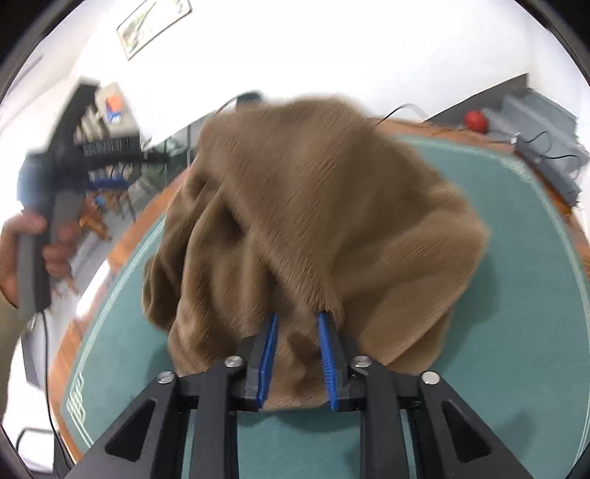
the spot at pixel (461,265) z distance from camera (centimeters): 12.9
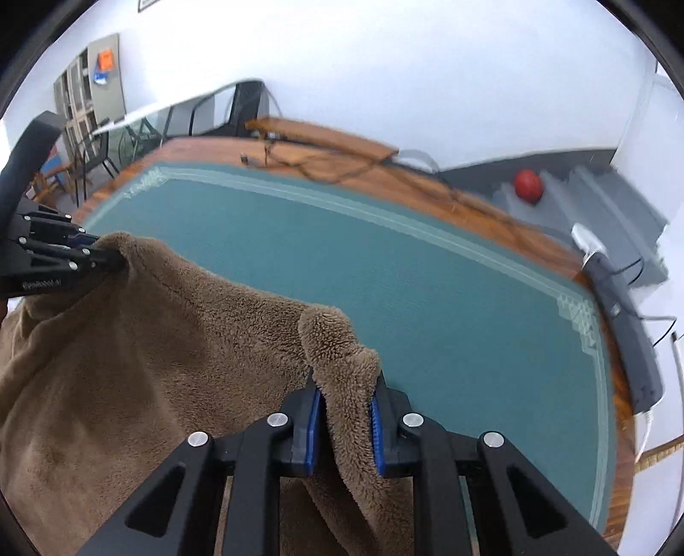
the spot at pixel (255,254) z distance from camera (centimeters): 24.3
